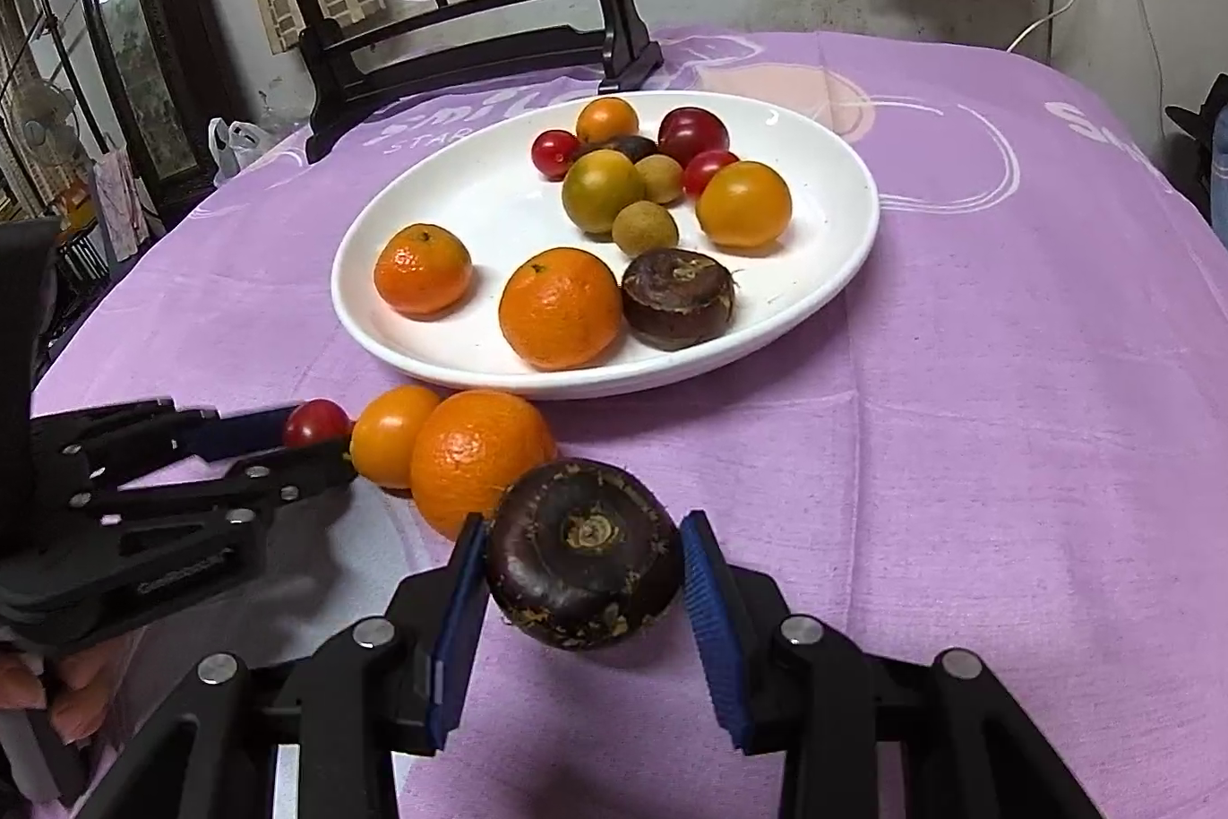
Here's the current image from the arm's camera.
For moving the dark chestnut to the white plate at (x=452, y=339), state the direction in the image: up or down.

up

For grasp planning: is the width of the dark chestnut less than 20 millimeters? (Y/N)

N

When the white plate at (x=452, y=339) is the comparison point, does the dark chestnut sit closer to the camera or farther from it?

closer

